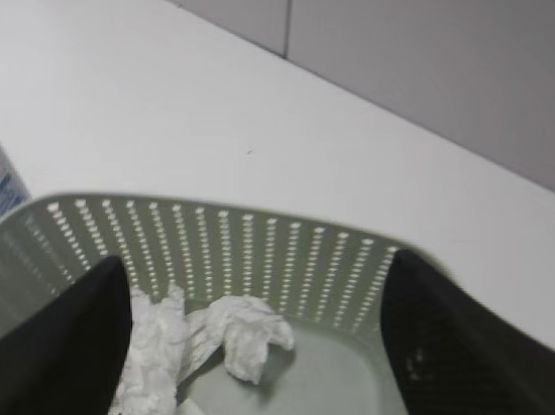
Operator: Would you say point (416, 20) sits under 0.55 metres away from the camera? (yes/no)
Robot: Yes.
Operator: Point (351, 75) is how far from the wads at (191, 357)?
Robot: 24.1 centimetres.
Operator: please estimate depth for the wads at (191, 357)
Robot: 26.1 centimetres.
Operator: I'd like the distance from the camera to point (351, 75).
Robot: 38.3 centimetres.
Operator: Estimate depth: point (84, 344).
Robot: 9.3 centimetres.
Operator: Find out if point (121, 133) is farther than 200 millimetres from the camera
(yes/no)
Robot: Yes.
